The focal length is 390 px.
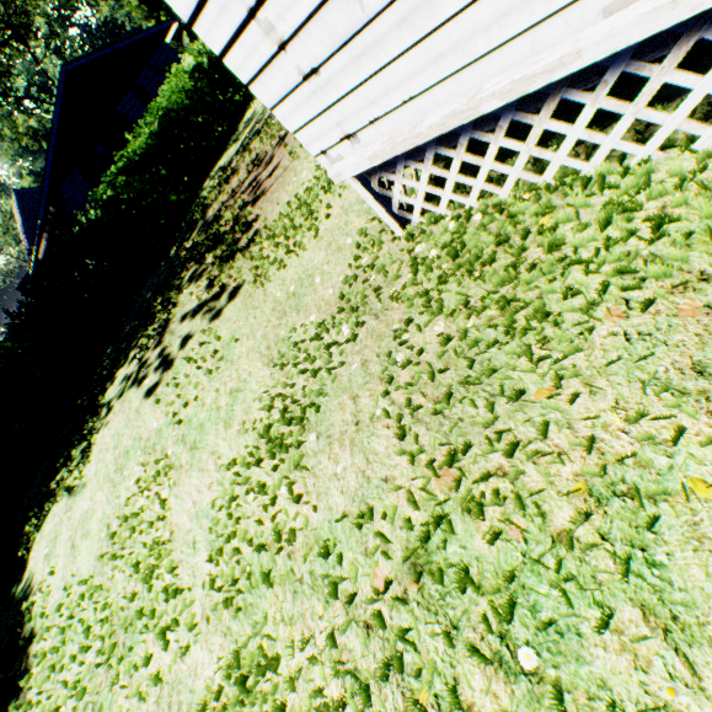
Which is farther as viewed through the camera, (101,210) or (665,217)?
(101,210)

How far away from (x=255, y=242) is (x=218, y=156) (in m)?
9.30

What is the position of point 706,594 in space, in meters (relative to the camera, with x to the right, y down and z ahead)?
(1.23, 0.84, 1.39)

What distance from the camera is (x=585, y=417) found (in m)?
1.91

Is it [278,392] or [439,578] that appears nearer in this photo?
[439,578]

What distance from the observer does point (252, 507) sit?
3.46 meters

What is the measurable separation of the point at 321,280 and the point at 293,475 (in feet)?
7.83

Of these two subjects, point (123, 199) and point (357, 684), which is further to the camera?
point (123, 199)

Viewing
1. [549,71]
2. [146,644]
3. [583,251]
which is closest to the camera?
[549,71]

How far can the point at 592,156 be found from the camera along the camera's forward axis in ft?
9.26

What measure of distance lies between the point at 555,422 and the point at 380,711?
5.43 feet

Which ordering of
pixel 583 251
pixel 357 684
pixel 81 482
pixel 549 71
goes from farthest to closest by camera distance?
1. pixel 81 482
2. pixel 583 251
3. pixel 549 71
4. pixel 357 684

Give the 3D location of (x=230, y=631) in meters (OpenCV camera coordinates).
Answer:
(-0.99, 2.18, 3.03)

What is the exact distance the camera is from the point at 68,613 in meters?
4.76

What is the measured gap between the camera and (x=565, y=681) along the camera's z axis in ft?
4.78

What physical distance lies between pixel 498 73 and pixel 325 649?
11.3ft

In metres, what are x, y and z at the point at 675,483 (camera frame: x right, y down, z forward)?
(1.29, 0.52, 1.60)

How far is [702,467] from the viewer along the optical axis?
1576 millimetres

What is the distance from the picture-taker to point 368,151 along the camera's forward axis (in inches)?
121

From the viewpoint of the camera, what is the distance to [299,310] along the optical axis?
4.76 m

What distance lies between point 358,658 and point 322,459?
1.36 meters

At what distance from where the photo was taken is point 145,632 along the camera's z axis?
374 centimetres

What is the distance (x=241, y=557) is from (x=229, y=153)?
1287 cm
